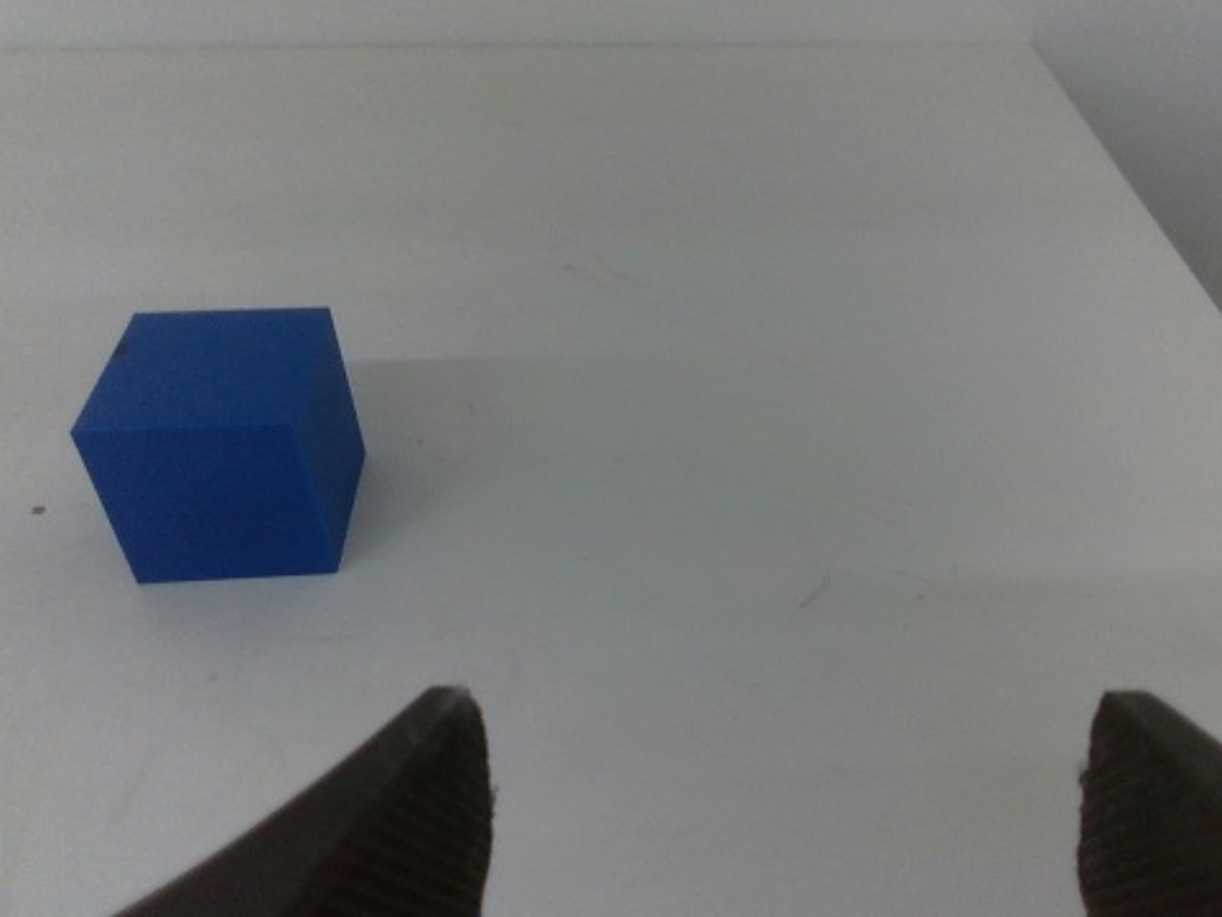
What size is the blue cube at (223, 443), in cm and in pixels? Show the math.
True size ≈ 7.1 cm
Endpoints: (81, 452), (360, 436)
Size in pixels = sqrt((360 - 81)^2 + (452 - 436)^2) = 279 px
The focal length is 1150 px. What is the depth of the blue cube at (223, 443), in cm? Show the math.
Depth = focal length * true size / size in pixels = 1150 * 7.1 / 279 = 29.3 cm
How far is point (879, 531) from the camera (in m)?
0.32
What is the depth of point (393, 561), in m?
0.31
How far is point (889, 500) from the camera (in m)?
0.33
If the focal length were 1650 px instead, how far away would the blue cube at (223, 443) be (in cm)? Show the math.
Depth = focal length * true size / size in pixels = 1650 * 7.1 / 279 = 42.0 cm
